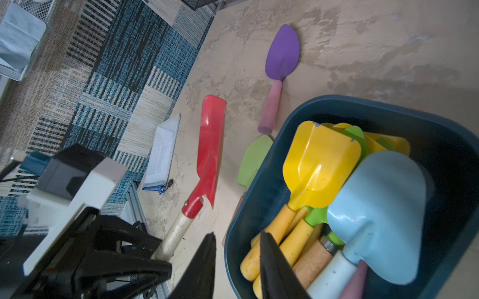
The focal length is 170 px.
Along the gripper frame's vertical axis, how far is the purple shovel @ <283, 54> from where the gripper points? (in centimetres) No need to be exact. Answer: In the tool frame, the vertical correction needed to align with the purple shovel @ <283, 54> is 9 centimetres up.
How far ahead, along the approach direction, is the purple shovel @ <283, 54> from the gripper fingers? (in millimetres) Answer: Looks like 317 millimetres.
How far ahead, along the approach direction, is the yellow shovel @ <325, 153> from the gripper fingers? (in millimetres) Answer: Looks like 104 millimetres.
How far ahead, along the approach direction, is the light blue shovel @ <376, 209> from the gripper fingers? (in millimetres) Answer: Looks like 46 millimetres.
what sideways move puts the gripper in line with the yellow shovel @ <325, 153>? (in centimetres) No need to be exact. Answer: About 10 centimetres to the right.
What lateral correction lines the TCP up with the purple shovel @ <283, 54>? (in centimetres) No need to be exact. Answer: From here, 9 centimetres to the right.
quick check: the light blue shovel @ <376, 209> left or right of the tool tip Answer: I'd say right.
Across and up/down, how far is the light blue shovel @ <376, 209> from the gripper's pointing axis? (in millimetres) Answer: Move 120 millimetres to the right and 21 millimetres down.
